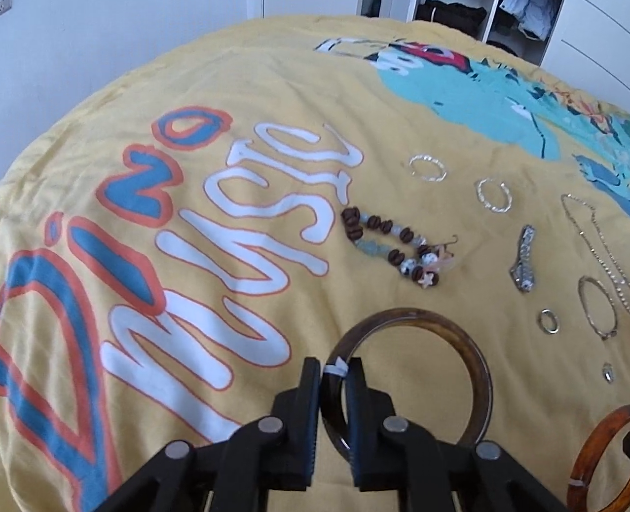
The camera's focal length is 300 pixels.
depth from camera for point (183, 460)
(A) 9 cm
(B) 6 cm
(B)
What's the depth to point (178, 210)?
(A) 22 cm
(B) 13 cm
(A)
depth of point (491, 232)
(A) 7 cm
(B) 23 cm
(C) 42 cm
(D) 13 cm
(B)
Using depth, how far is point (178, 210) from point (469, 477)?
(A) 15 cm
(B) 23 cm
(B)
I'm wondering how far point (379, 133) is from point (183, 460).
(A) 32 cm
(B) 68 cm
(A)
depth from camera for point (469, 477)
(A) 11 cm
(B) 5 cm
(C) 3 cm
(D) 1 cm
(B)
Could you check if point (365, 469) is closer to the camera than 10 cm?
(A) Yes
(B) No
(A)
